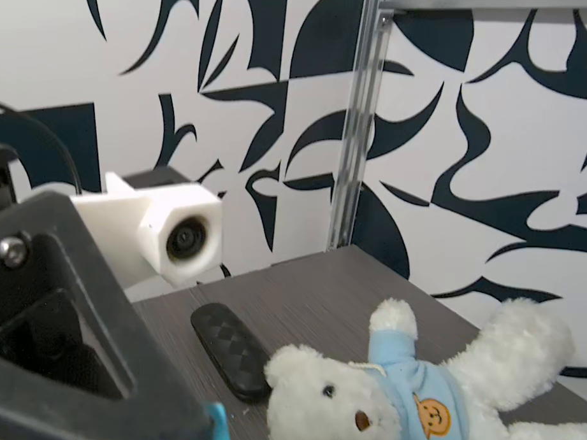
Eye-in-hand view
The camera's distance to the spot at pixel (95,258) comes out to 10.3 centimetres.
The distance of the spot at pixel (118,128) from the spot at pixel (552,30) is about 55.2 centimetres.
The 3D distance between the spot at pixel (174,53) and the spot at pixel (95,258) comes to 57.8 centimetres.
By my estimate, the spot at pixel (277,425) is 42.4 centimetres from the camera.
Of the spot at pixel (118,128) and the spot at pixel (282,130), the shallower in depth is the spot at pixel (118,128).
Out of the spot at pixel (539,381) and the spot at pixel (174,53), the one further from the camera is the spot at pixel (174,53).
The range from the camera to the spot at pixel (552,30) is 63.0 centimetres.
